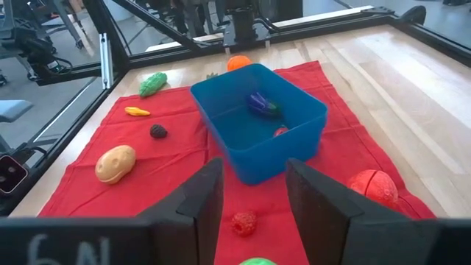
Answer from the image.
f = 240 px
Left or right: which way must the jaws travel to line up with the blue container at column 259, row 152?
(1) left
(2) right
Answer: 2
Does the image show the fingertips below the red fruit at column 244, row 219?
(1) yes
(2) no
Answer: 2
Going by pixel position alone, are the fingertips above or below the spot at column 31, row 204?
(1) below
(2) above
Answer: 2
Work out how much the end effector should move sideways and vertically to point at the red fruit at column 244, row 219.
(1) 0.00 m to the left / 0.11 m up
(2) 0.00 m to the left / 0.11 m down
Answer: 2
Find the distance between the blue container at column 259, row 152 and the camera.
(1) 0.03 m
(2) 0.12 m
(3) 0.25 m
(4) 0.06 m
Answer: 3
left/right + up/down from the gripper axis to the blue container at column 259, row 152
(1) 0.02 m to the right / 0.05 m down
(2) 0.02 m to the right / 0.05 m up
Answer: 1
